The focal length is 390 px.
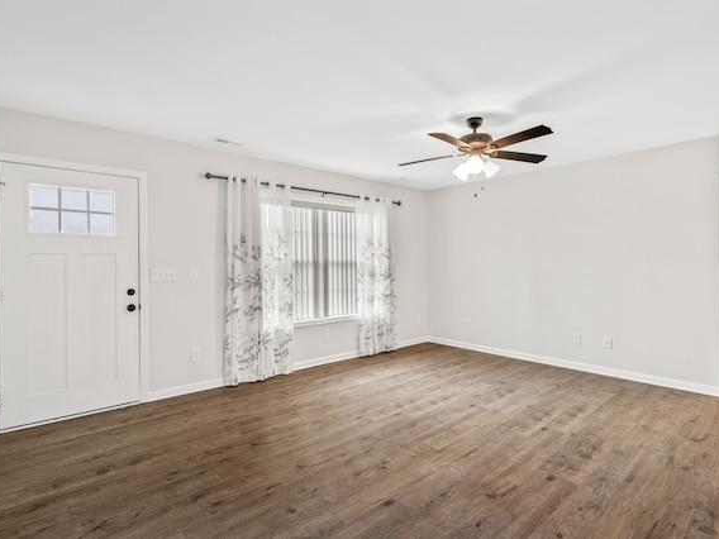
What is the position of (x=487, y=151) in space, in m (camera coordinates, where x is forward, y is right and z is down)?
(3.45, 1.14, -1.05)

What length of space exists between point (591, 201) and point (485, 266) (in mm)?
1668

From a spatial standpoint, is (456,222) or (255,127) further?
(456,222)

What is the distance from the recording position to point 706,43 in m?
2.21

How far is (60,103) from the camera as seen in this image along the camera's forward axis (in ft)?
10.4

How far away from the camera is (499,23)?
2.08 meters

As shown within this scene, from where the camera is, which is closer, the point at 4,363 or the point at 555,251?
the point at 4,363

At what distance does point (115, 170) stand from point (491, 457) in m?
4.06

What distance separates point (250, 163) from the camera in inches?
182

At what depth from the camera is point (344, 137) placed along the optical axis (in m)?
3.96

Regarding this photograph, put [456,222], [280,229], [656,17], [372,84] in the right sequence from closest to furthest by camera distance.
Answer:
[656,17], [372,84], [280,229], [456,222]

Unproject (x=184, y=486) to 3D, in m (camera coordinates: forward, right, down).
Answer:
(2.44, -1.07, 1.33)

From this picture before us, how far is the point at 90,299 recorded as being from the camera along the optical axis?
3.64 meters

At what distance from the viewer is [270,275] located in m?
4.68

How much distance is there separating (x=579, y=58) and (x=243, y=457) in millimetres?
3434

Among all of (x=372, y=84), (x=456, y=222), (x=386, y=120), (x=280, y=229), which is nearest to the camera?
(x=372, y=84)

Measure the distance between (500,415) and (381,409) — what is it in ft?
3.50

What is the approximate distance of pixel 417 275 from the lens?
21.5ft

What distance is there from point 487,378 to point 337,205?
9.76ft

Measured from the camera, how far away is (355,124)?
360 centimetres

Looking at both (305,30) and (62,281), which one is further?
(62,281)

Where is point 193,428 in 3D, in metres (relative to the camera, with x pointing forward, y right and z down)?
(3.30, -1.38, 1.32)

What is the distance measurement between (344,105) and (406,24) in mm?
1137
